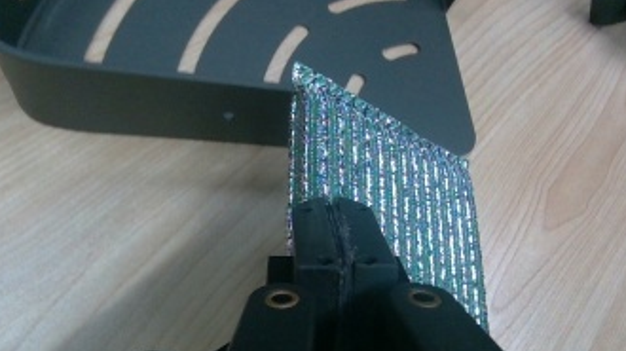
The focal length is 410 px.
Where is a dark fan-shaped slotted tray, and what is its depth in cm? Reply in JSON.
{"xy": [141, 82], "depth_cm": 14.5}
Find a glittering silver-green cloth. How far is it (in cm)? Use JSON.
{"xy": [361, 158], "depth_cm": 14.8}
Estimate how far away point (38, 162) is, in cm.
16.2
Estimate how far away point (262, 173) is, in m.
0.184
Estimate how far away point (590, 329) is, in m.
0.195
